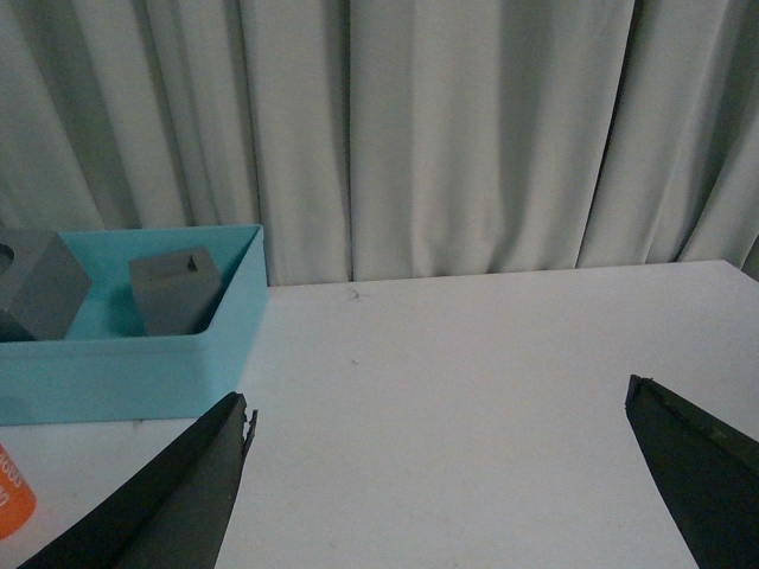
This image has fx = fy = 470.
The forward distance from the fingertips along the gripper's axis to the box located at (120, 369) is 24.3 cm.
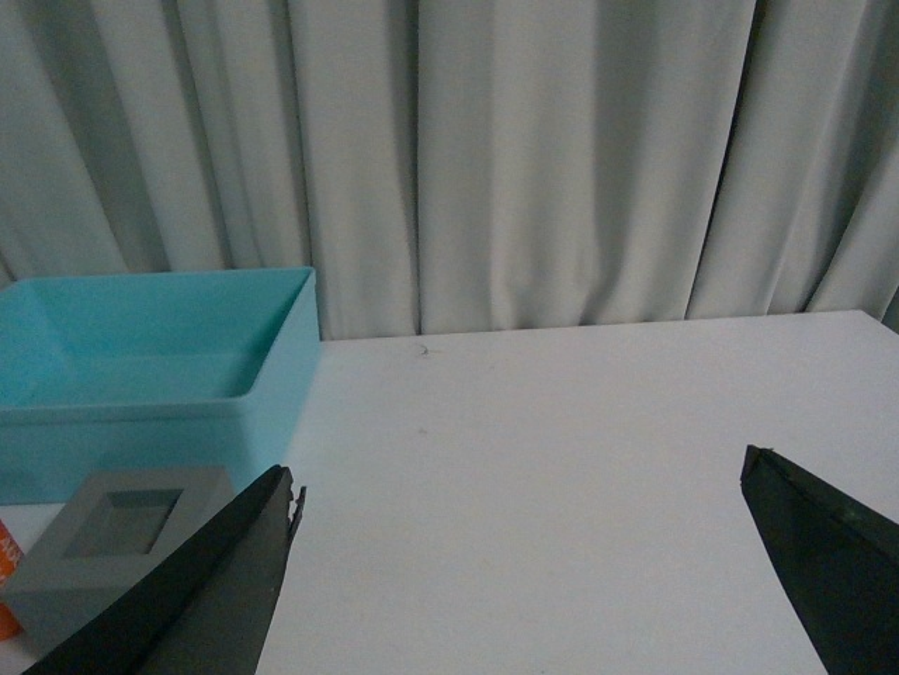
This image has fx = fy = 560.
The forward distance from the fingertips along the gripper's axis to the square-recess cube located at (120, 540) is 15.5 cm.
